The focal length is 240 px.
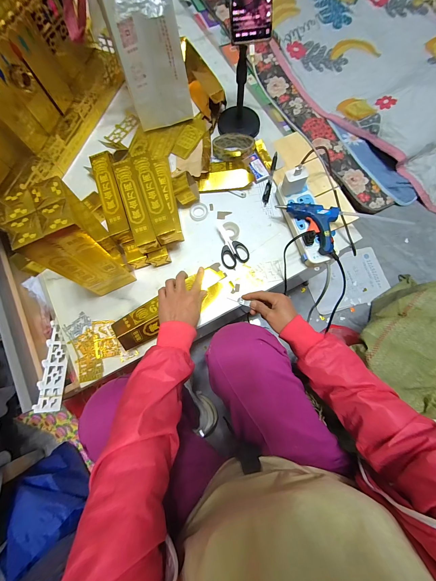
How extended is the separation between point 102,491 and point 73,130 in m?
0.752

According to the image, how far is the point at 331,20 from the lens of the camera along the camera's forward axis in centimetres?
110.0

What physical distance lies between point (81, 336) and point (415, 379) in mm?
690

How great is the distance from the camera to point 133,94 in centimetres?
53.2

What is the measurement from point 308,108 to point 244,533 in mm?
1326

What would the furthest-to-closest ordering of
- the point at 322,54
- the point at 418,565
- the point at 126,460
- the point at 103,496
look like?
1. the point at 322,54
2. the point at 126,460
3. the point at 103,496
4. the point at 418,565

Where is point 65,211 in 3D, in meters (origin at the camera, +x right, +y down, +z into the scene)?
(-0.205, -0.106, 0.319)

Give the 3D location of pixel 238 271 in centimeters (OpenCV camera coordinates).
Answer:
(4.5, -4.3, 52.9)

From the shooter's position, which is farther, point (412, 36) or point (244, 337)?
point (412, 36)

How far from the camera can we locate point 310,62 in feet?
3.476

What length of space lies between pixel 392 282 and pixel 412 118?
1.945 feet

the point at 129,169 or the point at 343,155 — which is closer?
the point at 129,169

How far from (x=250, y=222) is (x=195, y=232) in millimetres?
133

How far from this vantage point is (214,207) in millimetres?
572

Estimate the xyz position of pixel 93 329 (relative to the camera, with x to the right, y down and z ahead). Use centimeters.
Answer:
(-27.3, 8.6, 51.7)

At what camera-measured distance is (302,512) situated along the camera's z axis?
22.5cm

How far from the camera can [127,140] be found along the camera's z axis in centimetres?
63.1

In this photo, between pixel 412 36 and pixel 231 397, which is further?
pixel 412 36

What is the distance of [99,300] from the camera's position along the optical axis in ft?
1.745

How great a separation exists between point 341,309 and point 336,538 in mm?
755

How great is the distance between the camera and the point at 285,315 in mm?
443

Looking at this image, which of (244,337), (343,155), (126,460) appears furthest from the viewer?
(343,155)

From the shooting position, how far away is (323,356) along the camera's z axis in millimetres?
390
